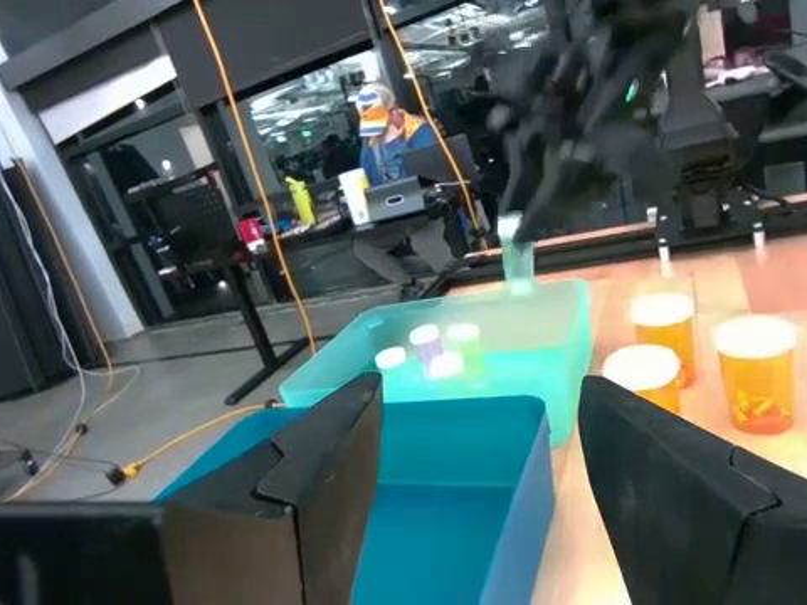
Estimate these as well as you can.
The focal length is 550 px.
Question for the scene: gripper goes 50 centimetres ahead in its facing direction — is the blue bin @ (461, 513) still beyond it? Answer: No
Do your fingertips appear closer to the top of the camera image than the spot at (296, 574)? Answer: Yes
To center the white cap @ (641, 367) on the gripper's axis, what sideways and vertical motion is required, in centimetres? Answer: Right by 12.8 centimetres, then down by 10.7 centimetres
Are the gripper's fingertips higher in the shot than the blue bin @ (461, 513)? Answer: Yes
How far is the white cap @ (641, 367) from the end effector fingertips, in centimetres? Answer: About 28.8 centimetres
